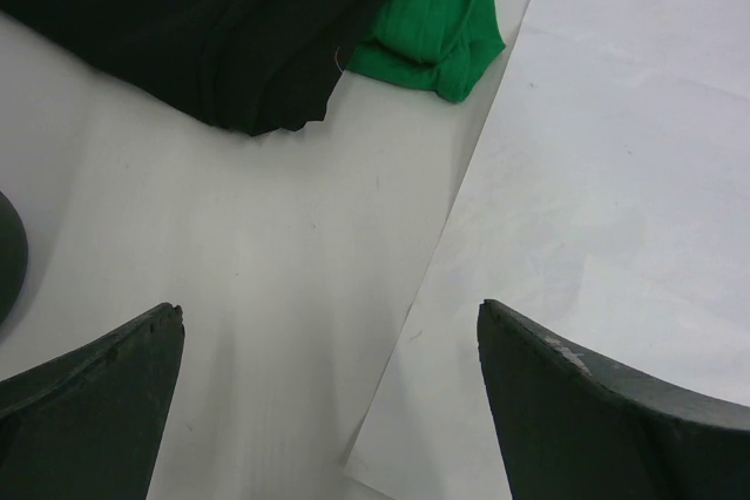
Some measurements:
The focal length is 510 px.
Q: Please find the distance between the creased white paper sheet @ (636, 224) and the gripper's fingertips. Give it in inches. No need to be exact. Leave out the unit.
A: 6
